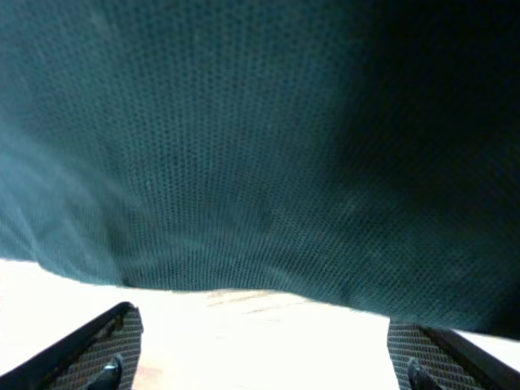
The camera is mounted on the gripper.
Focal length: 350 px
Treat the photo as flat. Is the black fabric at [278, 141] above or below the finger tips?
above
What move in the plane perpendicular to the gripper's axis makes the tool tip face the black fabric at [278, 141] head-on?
right 0.3 cm / up 4.9 cm
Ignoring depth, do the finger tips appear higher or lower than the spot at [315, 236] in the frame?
lower
